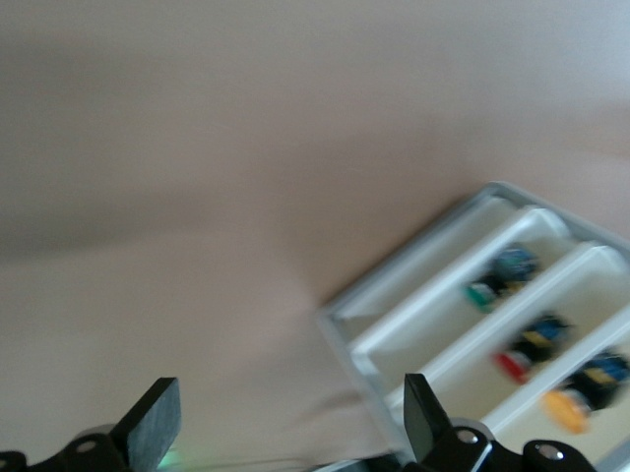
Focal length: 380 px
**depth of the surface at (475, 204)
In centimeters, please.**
45.7 cm

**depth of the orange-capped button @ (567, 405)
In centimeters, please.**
35.5 cm

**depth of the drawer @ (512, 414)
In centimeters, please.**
31.4 cm

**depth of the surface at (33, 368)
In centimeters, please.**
37.2 cm

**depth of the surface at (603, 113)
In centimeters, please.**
49.3 cm

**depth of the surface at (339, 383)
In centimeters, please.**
59.9 cm

